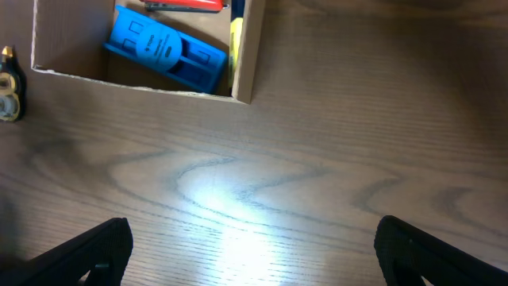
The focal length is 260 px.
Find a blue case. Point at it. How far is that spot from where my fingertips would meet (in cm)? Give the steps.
Where the fingertips would meet: at (251, 236), depth ≈ 9.5 cm
Blue case: at (145, 40), depth ≈ 28.8 cm
Forward = object depth - fingertip depth = 28.8 - 9.5 = 19.3 cm
Right of the fingertips ≈ -11.9 cm
Down from the fingertips ≈ -14.8 cm
Total distance = √(forward² + right² + down²) = √(19.3² + (-11.9)² + (-14.8)²) = 27.1 cm
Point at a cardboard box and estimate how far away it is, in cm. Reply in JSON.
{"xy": [73, 22], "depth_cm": 26.0}
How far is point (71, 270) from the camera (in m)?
0.067
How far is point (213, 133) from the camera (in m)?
0.320
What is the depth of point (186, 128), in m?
0.323
